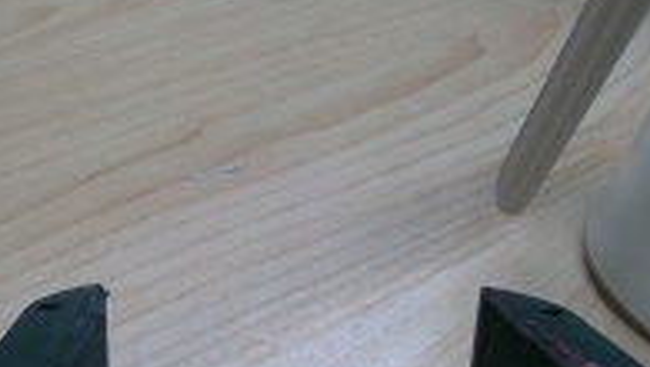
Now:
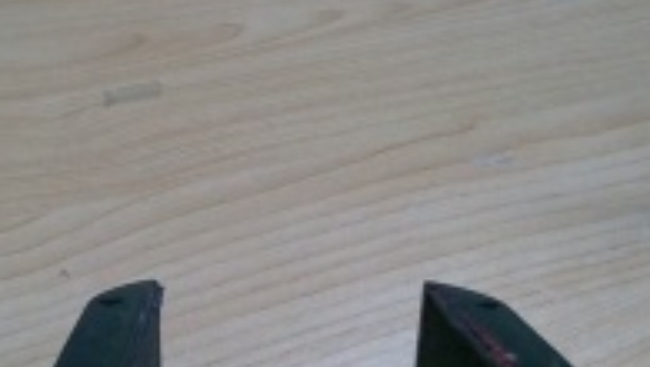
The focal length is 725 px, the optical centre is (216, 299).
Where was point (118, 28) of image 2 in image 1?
out of view
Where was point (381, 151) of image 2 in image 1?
[84, 181]
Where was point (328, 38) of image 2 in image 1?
[36, 41]
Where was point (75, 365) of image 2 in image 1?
on the gripper
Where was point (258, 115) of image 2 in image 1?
out of view
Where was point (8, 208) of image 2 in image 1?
out of view
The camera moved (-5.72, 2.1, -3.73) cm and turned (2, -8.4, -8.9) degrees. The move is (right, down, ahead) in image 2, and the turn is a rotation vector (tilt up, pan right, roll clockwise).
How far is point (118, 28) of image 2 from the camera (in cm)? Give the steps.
Match in image 1: out of view, so can't triangulate
Depth ≈ 28.6 cm
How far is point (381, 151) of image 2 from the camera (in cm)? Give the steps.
Match in image 1: (84, 181)
Lens distortion: small
With the camera's turn undone = (84, 181) rotated by (-2, 8.4, 8.9) degrees = (209, 198)
Shift in x = 209 − 381 = -172 px
Pixels from centre = 209 − 216 = -7 px
Depth = (focal length × move right − pixels from centre × move ahead) ÷ shift = (725 × (-5.72) − (-7) × (-3.73)) ÷ (-172) = (-4147 − 26.11) ÷ (-172) = -4173.11 ÷ (-172) = 24.3 cm
